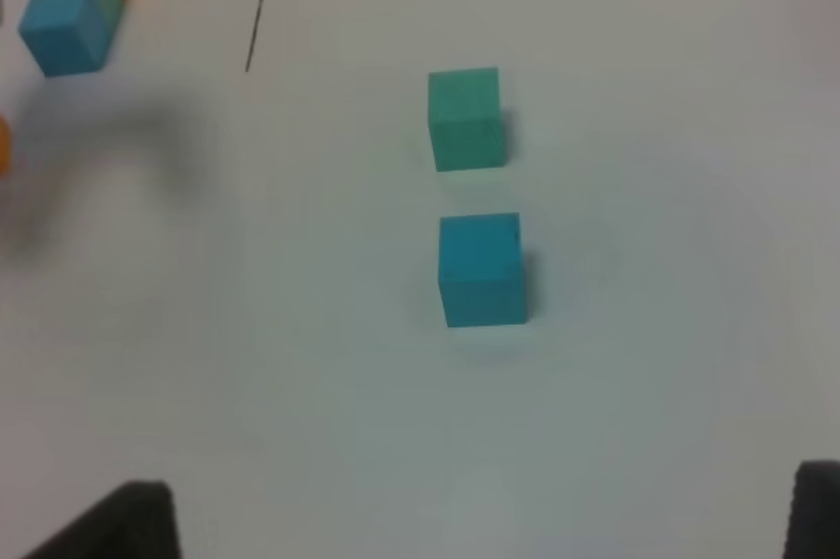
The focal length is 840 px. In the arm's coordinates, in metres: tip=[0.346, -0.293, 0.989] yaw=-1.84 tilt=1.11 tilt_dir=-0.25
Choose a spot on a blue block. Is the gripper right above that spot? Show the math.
Blue block: pixel (479, 246)
Going straight down, the gripper lands: below the picture
Gap right in the picture: about 0.014 m
Gap up in the picture: about 0.215 m
Picture right, in the arm's axes = (cos(yaw), sin(yaw)) = (cos(-1.84), sin(-1.84)) = (-0.266, -0.964)
Picture up, in the arm's axes = (-sin(yaw), cos(yaw)) = (0.964, -0.266)
Move = gap right * picture right + gap up * picture up = 0.014 * (-0.266, -0.964) + 0.215 * (0.964, -0.266) = (0.204, -0.071) m
New position = tip + move = (0.346, -0.293) + (0.204, -0.071) = (0.550, -0.364) m
Length of the move = sqrt(0.204^2 + (-0.071)^2) = 0.216 m
Lined up (within 0.02 m)? 0.216 >= 0.02, so no
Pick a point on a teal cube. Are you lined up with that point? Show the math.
Teal cube: pixel (467, 131)
Going straight down, the gripper lands: below the picture
Gap right in the picture: about 0.012 m
Gap up in the picture: about 0.302 m
Picture right, in the arm's axes = (cos(yaw), sin(yaw)) = (cos(-1.84), sin(-1.84)) = (-0.266, -0.964)
Picture up, in the arm's axes = (-sin(yaw), cos(yaw)) = (0.964, -0.266)
Move = gap right * picture right + gap up * picture up = 0.012 * (-0.266, -0.964) + 0.302 * (0.964, -0.266) = (0.288, -0.092) m
New position = tip + move = (0.346, -0.293) + (0.288, -0.092) = (0.634, -0.385) m
Length of the move = sqrt(0.288^2 + (-0.092)^2) = 0.302 m
Lined up (within 0.02 m)? 0.302 >= 0.02, so no
